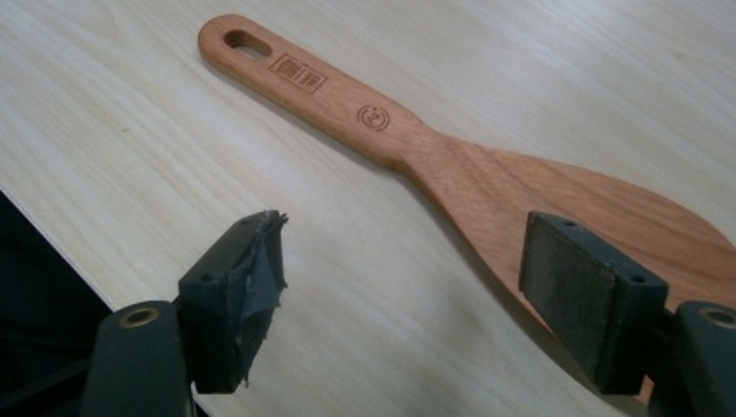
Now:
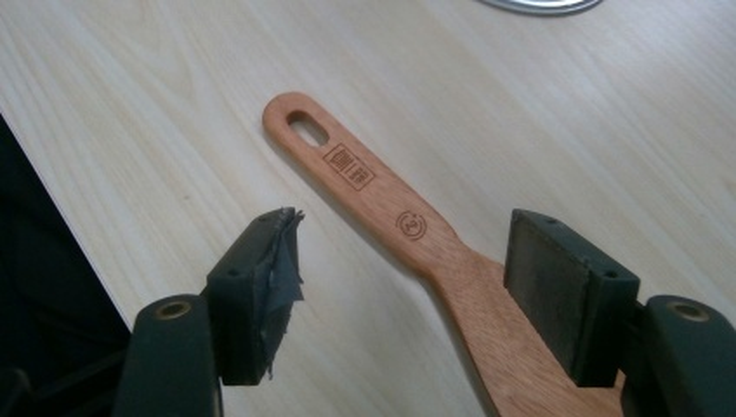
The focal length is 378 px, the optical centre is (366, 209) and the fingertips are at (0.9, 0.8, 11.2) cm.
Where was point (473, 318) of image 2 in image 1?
[456, 197]
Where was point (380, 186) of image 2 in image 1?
[334, 86]
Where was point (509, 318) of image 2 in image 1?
[494, 194]
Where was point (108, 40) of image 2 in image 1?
out of view
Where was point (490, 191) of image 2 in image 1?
[449, 86]
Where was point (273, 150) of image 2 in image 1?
[213, 74]
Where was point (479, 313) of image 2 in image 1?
[462, 191]
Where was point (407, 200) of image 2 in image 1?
[364, 96]
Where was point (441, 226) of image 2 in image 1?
[405, 115]
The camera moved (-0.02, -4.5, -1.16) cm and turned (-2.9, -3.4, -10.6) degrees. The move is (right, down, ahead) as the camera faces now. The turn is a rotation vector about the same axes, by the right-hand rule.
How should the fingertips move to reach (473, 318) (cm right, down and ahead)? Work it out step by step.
In image 1: (456, 197)
Lens distortion: small
Without the rotation = (456, 197) rotated by (2.9, 3.4, 10.6) degrees = (483, 197)
Shift in y = 197 - 318 = -121 px
Pixels from centre = 197 - 209 = -12 px
Depth = (focal length · move down - pixels from centre · move ahead) / shift = (378 · (-4.5) - (-12) · (-1.16)) / (-121) = (-1701 - 13.92) / (-121) = -1714.92 / (-121) = 14.2 cm
Right of the camera = (x - centre x) · depth / focal length = (473 - 366) · 14.2 / 378 = 4.0 cm
Down from the camera = (y - centre y) · depth / focal length = (318 - 209) · 14.2 / 378 = 4.1 cm
Offset = (right, down, depth) - fingertips = (4.0, 4.1, 14.2) - (0.9, 0.8, 11.2) = (3.1, 3.3, 3.0) cm
Between the fingers? no
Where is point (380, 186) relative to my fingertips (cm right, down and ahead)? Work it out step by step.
In image 1: (334, 86)
Lens distortion: small
Without the rotation = (334, 86) rotated by (2.9, 3.4, 10.6) degrees = (381, 63)
Shift in y = 63 - 186 = -123 px
Pixels from centre = 63 - 209 = -146 px
Depth = (focal length · move down - pixels from centre · move ahead) / shift = (378 · (-4.5) - (-146) · (-1.16)) / (-123) = (-1701 - 169.36) / (-123) = -1870.36 / (-123) = 15.2 cm
Right of the camera = (x - centre x) · depth / focal length = (380 - 366) · 15.2 / 378 = 0.6 cm
Down from the camera = (y - centre y) · depth / focal length = (186 - 209) · 15.2 / 378 = -0.9 cm
Offset = (right, down, depth) - fingertips = (0.6, -0.9, 15.2) - (0.9, 0.8, 11.2) = (-0.3, -1.7, 4.0) cm
Between the fingers? no
